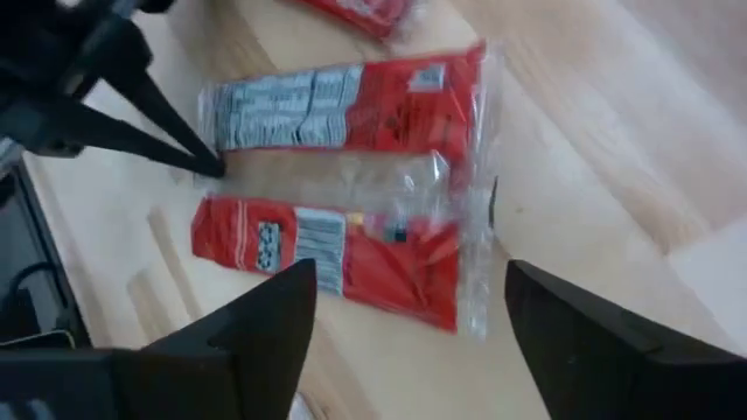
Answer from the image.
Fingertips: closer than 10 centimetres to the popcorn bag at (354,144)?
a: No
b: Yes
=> b
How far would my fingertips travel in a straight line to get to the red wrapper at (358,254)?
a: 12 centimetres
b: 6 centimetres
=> b
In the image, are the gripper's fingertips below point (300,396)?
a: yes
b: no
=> b
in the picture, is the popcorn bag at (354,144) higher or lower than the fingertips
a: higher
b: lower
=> a
